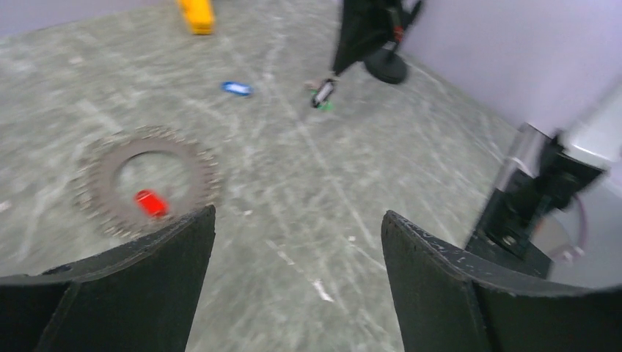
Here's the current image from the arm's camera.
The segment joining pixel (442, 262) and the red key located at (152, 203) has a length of 36.2 centimeters.
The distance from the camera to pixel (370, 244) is 43.1 centimeters.
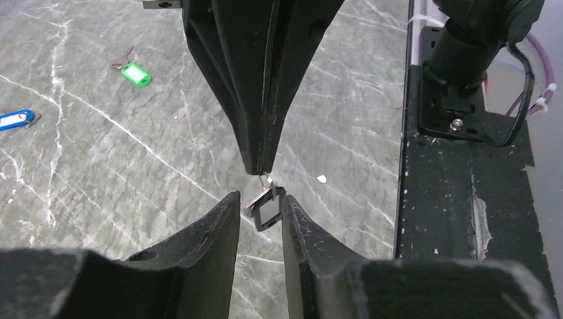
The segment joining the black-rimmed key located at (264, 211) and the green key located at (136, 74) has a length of 31.7 centimeters.
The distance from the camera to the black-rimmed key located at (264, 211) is 17.0 centimeters.
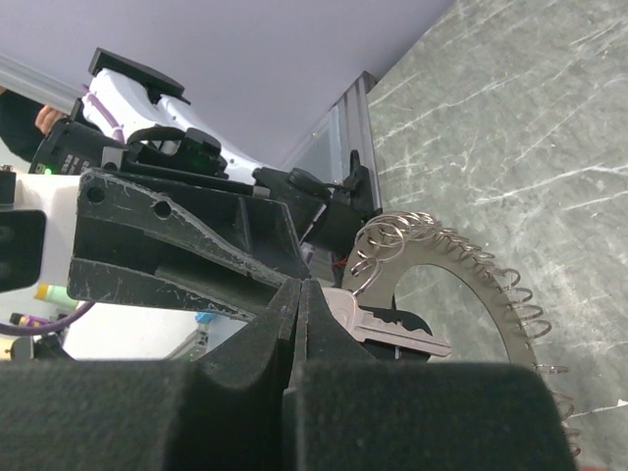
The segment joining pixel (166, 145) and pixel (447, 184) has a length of 27.9 centimeters.
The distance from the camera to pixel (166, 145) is 36.1 centimeters.
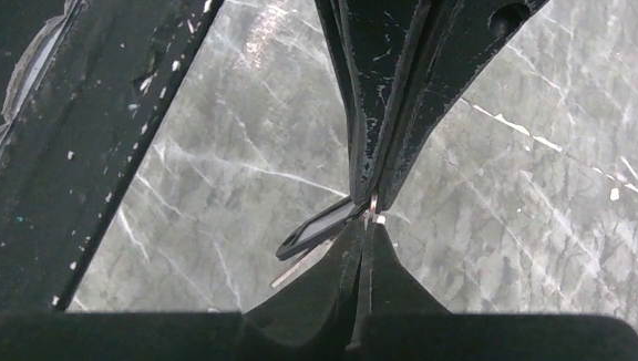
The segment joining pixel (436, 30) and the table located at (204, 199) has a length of 20.4 centimeters.
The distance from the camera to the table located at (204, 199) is 27.7 centimeters.
